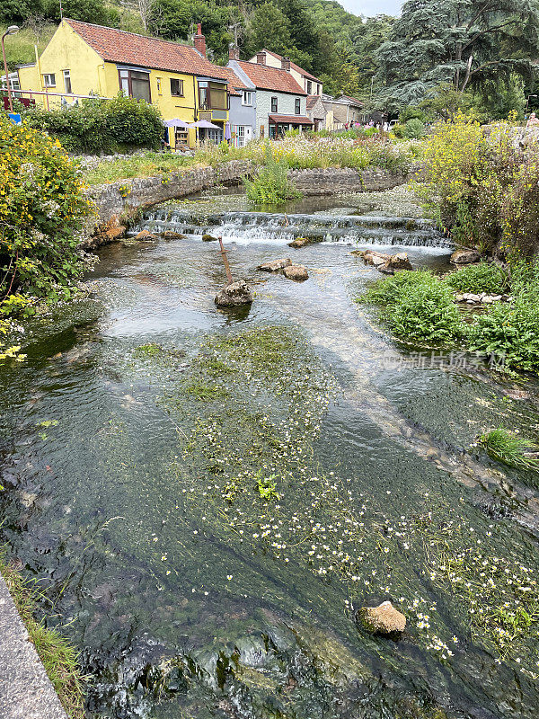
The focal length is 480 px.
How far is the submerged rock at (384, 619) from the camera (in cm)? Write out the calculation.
Edge pixels: (356, 618), (406, 619)
Actual span ≈ 37.9 cm
Span in the image = sqrt((406 - 356)^2 + (619 - 618)^2) = 50 px
Distance = focal length * actual span / span in the image = 480 * 37.9 / 50 = 363.8 cm
